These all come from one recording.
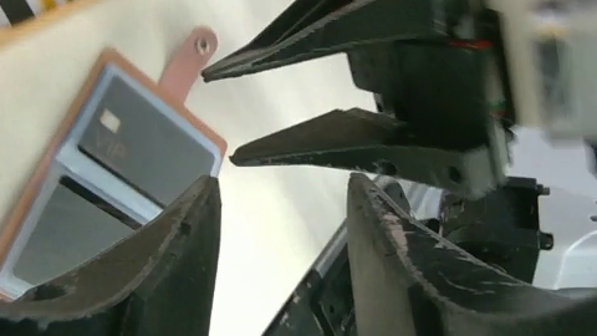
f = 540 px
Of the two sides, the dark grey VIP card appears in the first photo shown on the left.
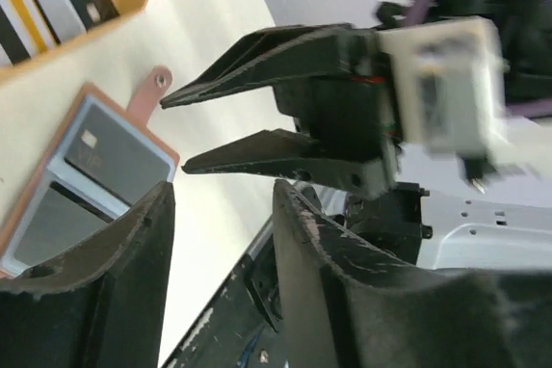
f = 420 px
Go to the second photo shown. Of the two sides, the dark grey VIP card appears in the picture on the left.
